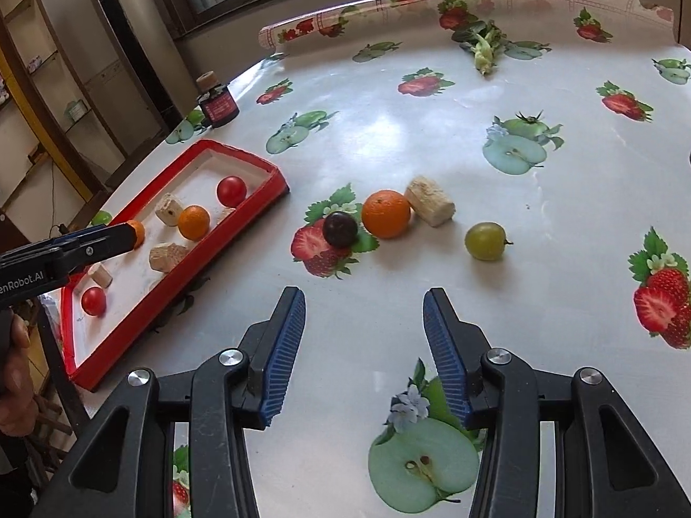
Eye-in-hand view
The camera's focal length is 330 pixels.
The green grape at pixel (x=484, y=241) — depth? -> 19.8 centimeters
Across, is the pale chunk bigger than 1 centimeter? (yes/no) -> yes
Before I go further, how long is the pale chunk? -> 4.0 centimeters
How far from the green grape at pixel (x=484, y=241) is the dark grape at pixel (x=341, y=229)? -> 10.3 centimeters
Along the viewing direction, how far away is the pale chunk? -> 22.6 centimeters
